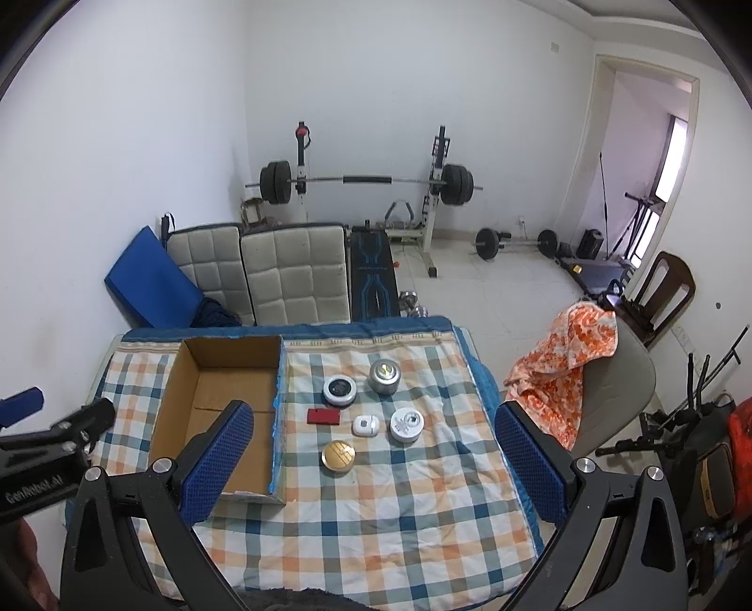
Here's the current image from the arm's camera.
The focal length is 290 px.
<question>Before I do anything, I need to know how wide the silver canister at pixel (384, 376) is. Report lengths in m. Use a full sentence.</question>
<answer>To grasp the silver canister at pixel (384, 376), the gripper must open about 0.072 m.</answer>
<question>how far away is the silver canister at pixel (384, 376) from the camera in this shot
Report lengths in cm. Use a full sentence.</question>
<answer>The distance from the camera to the silver canister at pixel (384, 376) is 63.3 cm.</answer>
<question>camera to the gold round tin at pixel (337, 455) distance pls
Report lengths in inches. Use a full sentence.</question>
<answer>Measured from the camera, the gold round tin at pixel (337, 455) is 20.3 in away.</answer>
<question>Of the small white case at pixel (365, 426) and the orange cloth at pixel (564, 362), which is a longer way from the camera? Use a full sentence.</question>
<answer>When the small white case at pixel (365, 426) and the orange cloth at pixel (564, 362) are compared by camera distance, the farther is the orange cloth.</answer>
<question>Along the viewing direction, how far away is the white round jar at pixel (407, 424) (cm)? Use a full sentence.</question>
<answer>Looking through the camera, the white round jar at pixel (407, 424) is about 56.2 cm away.</answer>
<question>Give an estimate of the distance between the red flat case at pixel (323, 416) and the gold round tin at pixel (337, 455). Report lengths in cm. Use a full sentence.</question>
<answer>The distance from the red flat case at pixel (323, 416) to the gold round tin at pixel (337, 455) is 10.2 cm.</answer>
